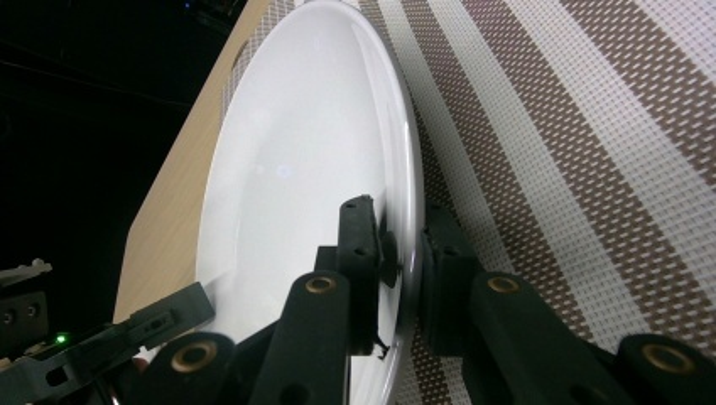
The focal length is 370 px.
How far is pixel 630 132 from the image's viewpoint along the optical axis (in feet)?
0.291

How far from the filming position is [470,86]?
0.130 m

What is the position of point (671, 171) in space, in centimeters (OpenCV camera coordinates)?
(7.0, -0.7, 8.1)

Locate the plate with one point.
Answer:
(304, 159)

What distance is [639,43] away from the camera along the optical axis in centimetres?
9.1

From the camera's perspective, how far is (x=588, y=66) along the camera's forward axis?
0.100 metres

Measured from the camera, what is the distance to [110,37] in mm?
1614

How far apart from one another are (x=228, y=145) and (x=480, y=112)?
0.168 m

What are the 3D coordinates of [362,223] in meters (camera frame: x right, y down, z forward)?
(0.001, 0.005, 0.086)

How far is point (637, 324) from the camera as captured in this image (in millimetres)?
80

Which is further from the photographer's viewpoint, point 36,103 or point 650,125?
point 36,103

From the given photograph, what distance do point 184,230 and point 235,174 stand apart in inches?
7.64

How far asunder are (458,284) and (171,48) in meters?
2.096

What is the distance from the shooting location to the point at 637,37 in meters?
0.092

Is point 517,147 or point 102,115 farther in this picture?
point 102,115

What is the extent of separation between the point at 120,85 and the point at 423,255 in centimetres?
194.0

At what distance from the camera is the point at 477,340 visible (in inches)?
2.59

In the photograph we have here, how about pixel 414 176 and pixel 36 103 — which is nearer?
pixel 414 176
